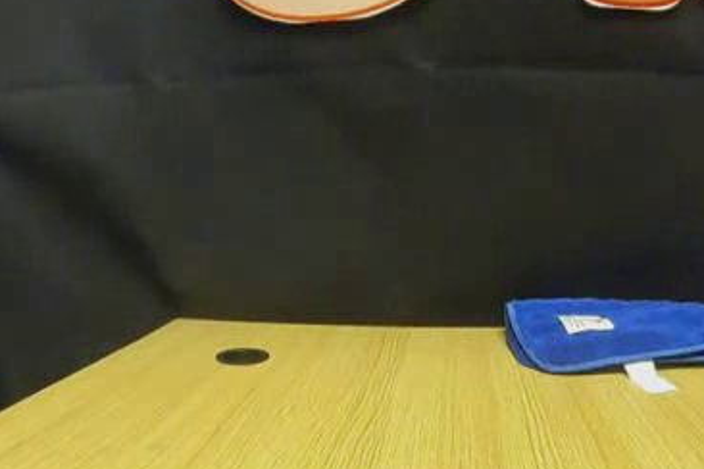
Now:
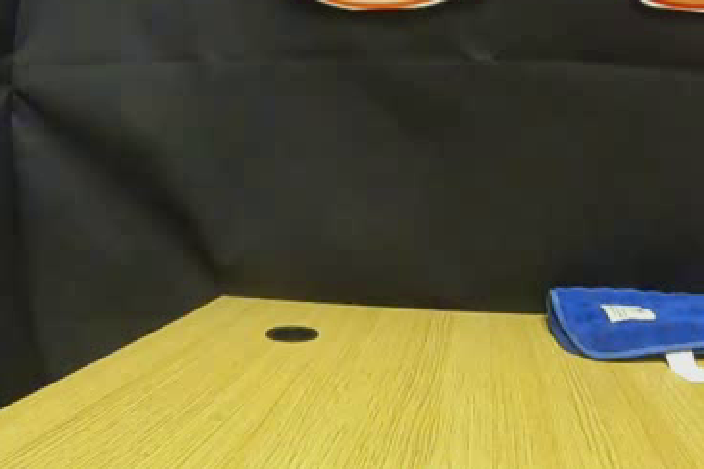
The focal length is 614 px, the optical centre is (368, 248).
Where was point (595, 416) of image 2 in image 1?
[546, 434]
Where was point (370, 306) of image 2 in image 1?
[324, 325]
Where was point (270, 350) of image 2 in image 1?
[219, 374]
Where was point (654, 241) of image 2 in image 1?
[611, 248]
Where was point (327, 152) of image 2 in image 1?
[273, 170]
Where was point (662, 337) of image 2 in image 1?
[621, 347]
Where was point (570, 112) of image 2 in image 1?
[518, 120]
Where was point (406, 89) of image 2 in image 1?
[350, 103]
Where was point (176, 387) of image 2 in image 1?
[118, 414]
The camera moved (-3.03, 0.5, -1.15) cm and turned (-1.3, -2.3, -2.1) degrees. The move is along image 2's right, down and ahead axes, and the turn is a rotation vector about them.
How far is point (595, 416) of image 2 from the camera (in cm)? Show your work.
Match in image 1: (546, 434)
Lens distortion: too large to triangulate
Depth by eye ≈ 43.4 cm
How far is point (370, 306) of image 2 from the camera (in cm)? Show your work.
Match in image 1: (324, 325)
Lens distortion: too large to triangulate
Depth by eye ≈ 74.8 cm
